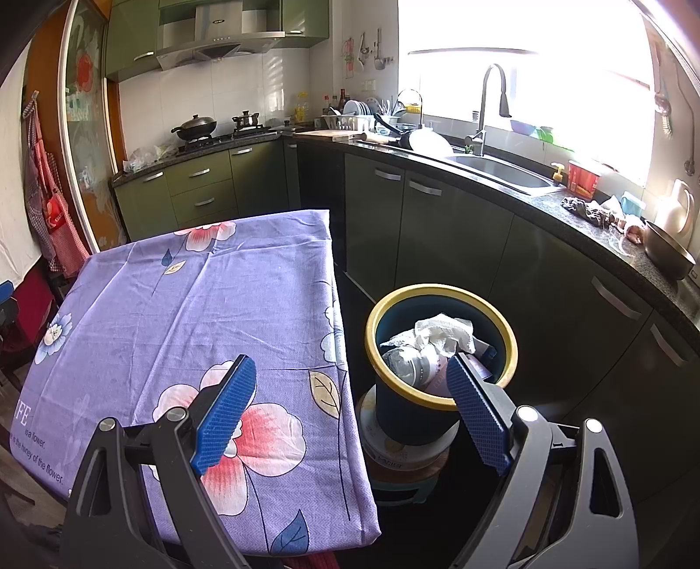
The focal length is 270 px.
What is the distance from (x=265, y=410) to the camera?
0.765 feet

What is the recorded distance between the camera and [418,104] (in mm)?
1248

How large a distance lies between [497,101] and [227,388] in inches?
53.88

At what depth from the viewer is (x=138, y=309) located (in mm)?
345

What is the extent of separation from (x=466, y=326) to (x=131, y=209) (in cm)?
202.1

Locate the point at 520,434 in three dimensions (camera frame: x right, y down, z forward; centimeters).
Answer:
(5.3, 4.5, 6.1)

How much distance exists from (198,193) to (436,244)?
1.611 m

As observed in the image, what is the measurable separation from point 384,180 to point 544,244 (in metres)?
0.611

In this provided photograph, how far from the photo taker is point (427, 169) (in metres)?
0.714

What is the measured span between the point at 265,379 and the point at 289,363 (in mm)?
33

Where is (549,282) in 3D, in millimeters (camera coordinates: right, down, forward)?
(461, -14, 490)

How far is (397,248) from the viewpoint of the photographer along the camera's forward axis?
39.10 inches

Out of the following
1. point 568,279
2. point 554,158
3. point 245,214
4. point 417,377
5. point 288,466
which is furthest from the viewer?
point 245,214

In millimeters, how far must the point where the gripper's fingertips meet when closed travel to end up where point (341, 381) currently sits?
134

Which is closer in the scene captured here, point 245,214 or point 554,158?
point 554,158

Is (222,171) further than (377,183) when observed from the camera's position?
Yes

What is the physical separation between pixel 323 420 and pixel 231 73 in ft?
8.231

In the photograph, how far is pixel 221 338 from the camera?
0.305 metres

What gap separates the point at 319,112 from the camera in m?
1.921

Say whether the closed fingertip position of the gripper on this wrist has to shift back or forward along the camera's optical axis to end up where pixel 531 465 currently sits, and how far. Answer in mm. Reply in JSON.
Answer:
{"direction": "back", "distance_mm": 83}

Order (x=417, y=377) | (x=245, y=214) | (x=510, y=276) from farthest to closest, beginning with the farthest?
(x=245, y=214), (x=510, y=276), (x=417, y=377)

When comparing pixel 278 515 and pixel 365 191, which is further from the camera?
pixel 365 191

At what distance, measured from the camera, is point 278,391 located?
0.252 m

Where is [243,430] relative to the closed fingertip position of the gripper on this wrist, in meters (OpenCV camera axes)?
(-0.100, 0.096, 0.086)

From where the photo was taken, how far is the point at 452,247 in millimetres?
748

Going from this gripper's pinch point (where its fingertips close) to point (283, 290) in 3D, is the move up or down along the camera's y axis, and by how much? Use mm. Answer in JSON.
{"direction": "up", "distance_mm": 34}

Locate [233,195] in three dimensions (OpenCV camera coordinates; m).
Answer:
(-0.815, -0.670, 1.728)
